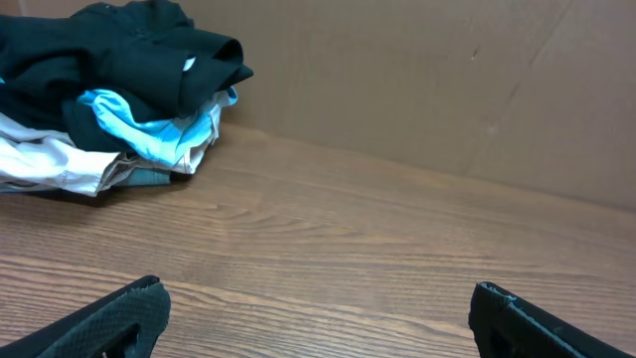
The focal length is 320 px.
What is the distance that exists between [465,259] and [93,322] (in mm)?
431

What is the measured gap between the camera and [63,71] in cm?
29.1

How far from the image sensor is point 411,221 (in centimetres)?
46.7

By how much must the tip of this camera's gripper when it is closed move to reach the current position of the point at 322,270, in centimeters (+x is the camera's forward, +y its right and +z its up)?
(24.7, 0.5, -6.3)

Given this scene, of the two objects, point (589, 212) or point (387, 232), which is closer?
point (387, 232)

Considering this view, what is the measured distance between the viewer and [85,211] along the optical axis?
1.096 feet

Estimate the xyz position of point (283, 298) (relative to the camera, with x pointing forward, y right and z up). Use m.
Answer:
(0.300, -0.033, -0.110)

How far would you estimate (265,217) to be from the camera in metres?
0.40

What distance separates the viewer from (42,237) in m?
0.29

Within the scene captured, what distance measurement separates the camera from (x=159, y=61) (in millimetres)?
334

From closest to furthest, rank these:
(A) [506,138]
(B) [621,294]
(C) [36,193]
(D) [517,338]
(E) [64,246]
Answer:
(D) [517,338], (E) [64,246], (C) [36,193], (B) [621,294], (A) [506,138]

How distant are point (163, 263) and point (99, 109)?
15.6cm

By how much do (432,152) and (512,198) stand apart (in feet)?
0.57

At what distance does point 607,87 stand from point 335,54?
48.3 centimetres

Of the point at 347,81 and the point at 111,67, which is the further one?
the point at 347,81

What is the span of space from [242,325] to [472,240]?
0.34 metres

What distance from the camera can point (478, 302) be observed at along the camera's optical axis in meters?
0.09

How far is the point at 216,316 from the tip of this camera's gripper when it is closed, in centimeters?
20.9

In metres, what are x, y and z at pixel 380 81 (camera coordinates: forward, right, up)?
(0.556, 0.105, 0.170)

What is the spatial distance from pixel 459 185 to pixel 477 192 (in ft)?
0.11

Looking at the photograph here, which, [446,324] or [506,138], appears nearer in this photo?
[446,324]

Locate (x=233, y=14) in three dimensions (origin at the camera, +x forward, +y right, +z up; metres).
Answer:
(0.497, -0.133, 0.256)

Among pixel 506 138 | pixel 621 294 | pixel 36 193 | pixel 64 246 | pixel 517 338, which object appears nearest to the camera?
pixel 517 338

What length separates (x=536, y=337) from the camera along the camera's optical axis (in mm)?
68

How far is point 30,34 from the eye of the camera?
291 mm

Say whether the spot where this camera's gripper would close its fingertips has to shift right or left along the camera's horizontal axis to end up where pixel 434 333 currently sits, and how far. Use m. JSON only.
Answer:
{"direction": "right", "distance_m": 0.111}

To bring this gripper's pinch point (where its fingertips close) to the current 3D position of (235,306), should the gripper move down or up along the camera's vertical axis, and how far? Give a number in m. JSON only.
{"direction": "down", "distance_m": 0.077}
